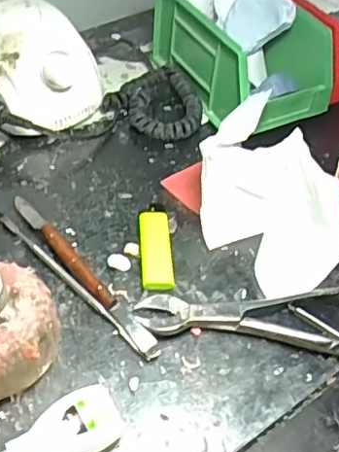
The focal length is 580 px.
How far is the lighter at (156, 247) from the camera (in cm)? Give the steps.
Edges: (153, 204), (159, 291)
Real span ≈ 6.6 cm
Span in pixels = √((159 − 153)² + (291 − 204)²) = 87 px
Distance from the camera = focal length × real span / span in pixels = 580 × 6.6 / 87 = 44.0 cm
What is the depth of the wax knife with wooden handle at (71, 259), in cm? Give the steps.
Edges: (15, 196), (114, 306)
Real span ≈ 11.0 cm
Span in pixels = √((114 − 15)² + (306 − 196)²) = 148 px
Distance from the camera = focal length × real span / span in pixels = 580 × 11.0 / 148 = 43.1 cm
